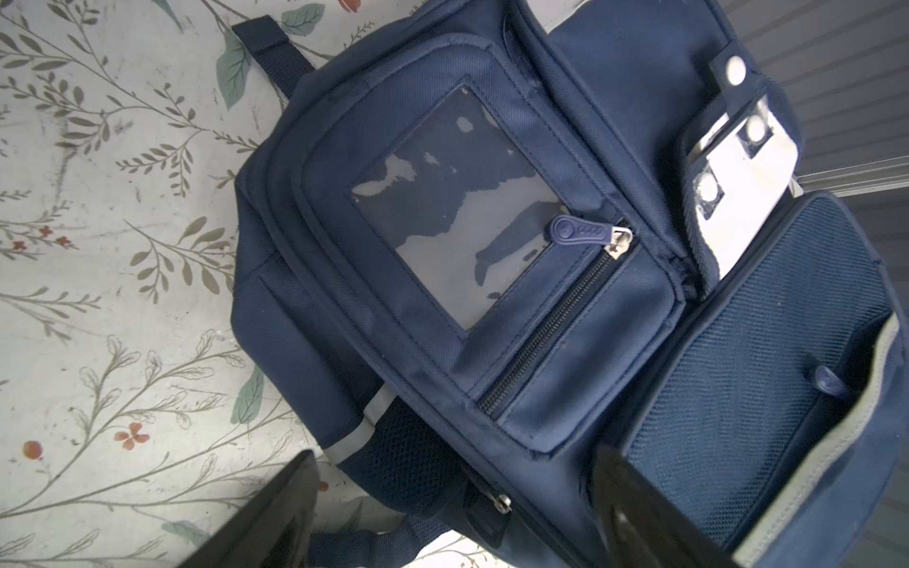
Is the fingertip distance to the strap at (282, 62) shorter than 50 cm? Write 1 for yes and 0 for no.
1
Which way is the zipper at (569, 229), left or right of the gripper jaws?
right
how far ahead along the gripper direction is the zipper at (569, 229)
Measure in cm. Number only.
8
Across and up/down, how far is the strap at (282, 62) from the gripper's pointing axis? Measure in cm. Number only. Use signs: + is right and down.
[-10, -11]
